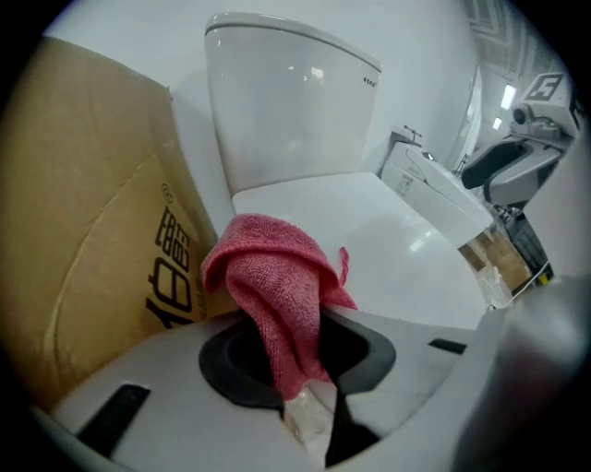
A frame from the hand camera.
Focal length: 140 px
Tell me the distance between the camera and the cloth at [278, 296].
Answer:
2.7in from the camera.
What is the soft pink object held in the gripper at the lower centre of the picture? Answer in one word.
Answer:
Cloth
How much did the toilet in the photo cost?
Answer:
The photo can't tell us what the toilet cost.
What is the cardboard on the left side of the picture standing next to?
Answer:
The cardboard is standing next to a white toilet.
